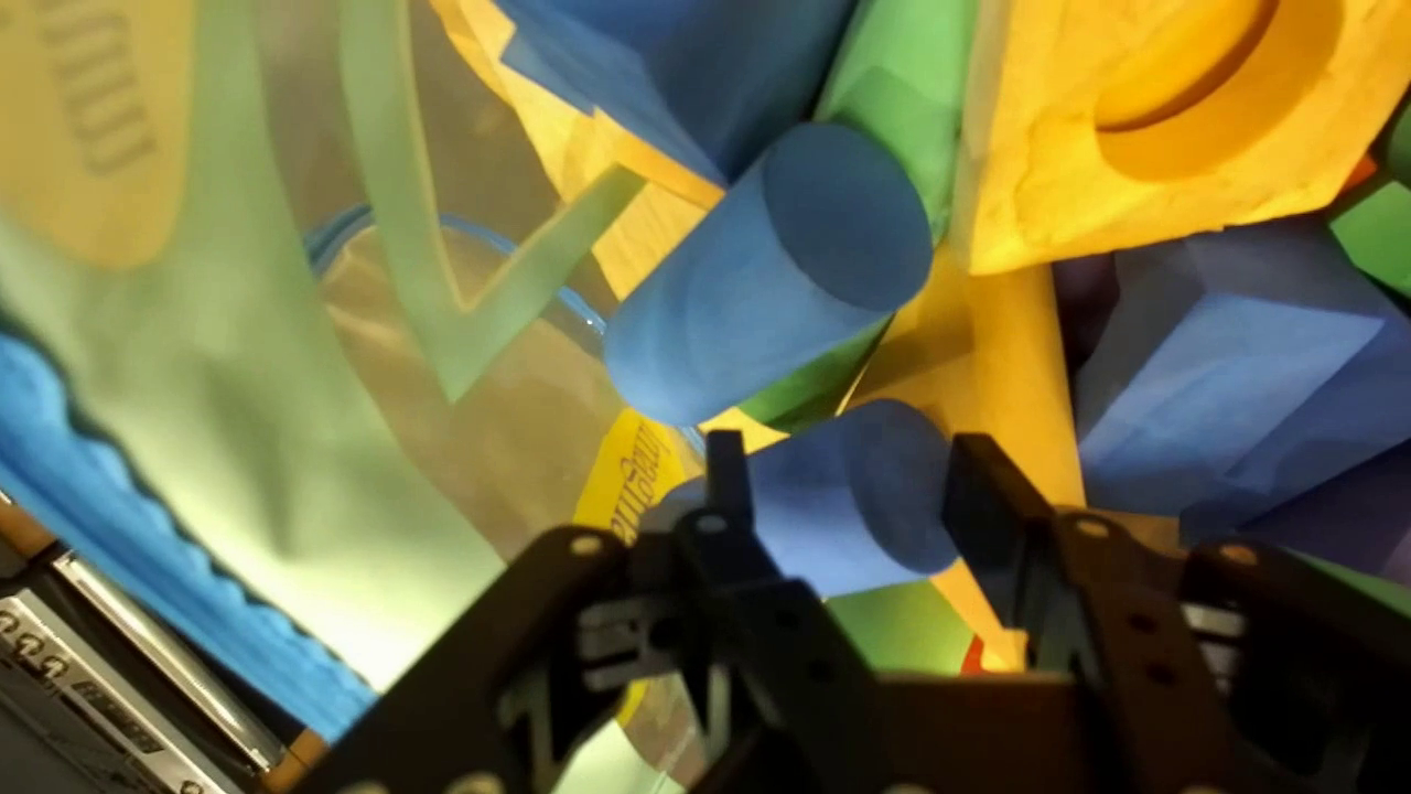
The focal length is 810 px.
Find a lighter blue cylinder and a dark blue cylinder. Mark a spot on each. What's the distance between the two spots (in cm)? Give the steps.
Lighter blue cylinder: pixel (738, 299), depth ≈ 15.5 cm
Dark blue cylinder: pixel (821, 512), depth ≈ 16.4 cm
Offset across the image ≈ 4.6 cm
Depth offset = 16.4 - 15.5 = 0.9 cm
Distance = sqrt(offset across the image^2 + depth offset^2) = sqrt(4.6^2 + 0.9^2) = 4.7 cm
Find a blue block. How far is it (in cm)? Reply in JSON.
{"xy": [1224, 386], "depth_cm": 17.8}
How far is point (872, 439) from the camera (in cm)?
16.5
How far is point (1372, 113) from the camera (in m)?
0.146
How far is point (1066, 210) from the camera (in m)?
0.154
